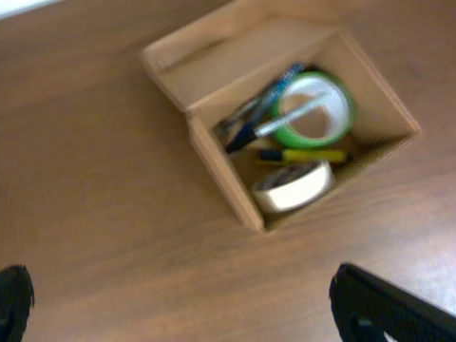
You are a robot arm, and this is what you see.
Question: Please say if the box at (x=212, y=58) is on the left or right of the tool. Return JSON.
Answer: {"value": "right"}

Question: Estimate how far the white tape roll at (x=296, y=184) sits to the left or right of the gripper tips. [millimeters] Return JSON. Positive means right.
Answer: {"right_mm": 113}

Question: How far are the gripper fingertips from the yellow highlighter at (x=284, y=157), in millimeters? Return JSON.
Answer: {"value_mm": 324}

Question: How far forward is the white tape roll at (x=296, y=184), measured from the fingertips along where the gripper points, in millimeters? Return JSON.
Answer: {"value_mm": 209}

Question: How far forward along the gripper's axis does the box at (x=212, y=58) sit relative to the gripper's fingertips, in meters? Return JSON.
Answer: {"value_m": 0.352}

